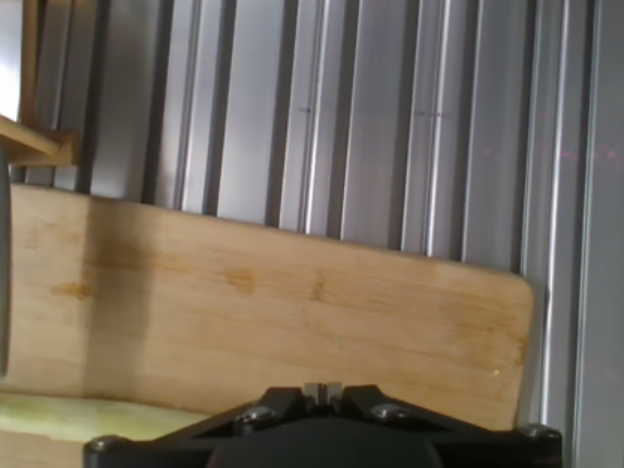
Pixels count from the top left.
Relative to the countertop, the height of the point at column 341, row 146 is 0.0 inches.
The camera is 16.9 inches above the countertop.
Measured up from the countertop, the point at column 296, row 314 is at 0.7 inches.
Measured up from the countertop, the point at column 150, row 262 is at 0.7 inches.
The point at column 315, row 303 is 0.7 inches above the countertop.
